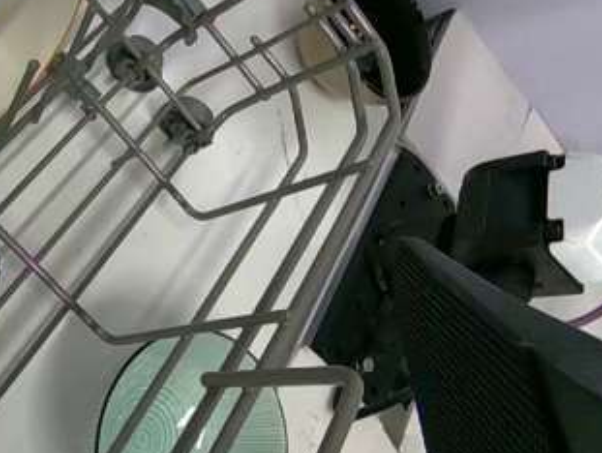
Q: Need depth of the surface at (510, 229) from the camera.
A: 45.9 cm
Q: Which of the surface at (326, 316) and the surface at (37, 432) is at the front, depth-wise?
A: the surface at (37, 432)
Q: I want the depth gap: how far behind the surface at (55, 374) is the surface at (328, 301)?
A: 14.5 cm
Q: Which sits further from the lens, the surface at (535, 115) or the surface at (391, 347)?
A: the surface at (535, 115)
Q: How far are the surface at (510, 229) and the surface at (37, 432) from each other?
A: 28.4 cm
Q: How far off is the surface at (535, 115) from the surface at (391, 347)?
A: 35.3 cm
